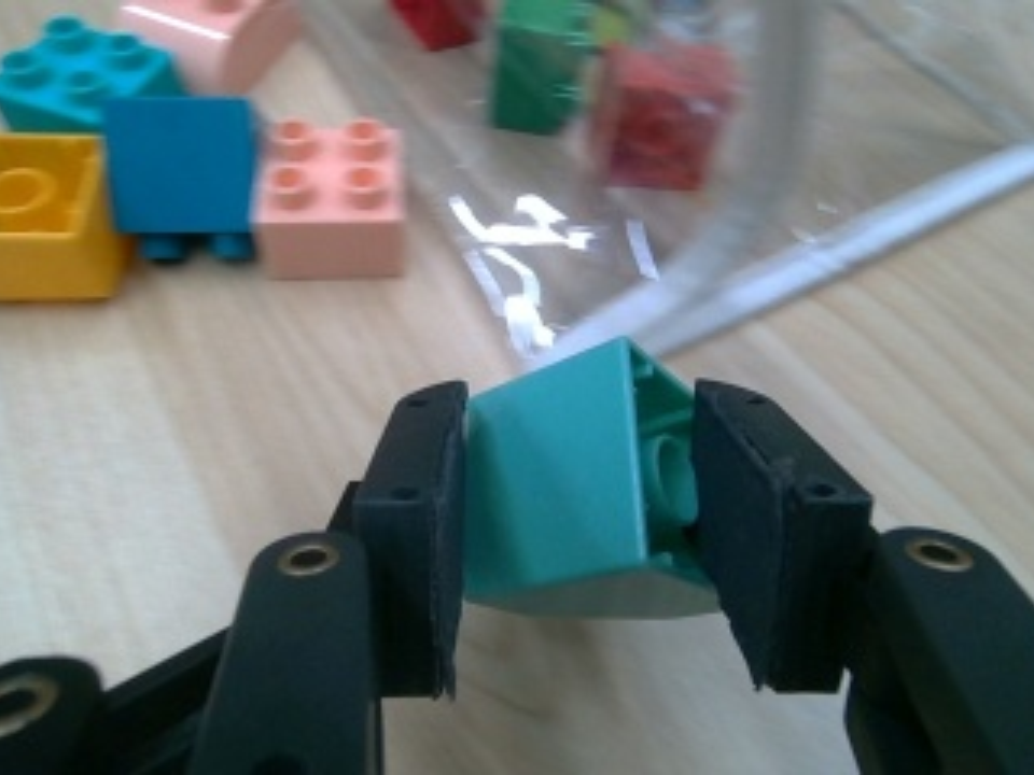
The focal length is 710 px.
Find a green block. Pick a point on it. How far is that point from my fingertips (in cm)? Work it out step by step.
Where the fingertips would meet: at (575, 429), depth ≈ 11.2 cm
Green block: at (560, 46), depth ≈ 18.3 cm
Forward = object depth − fingertip depth = 18.3 − 11.2 = 7.1 cm
Right of the fingertips ≈ 0.2 cm
Down from the fingertips ≈ -9.6 cm
Total distance = √(forward² + right² + down²) = √(7.1² + 0.2² + (-9.6)²) = 11.9 cm
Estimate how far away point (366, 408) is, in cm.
15.0
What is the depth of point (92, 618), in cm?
12.2
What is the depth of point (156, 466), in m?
0.14
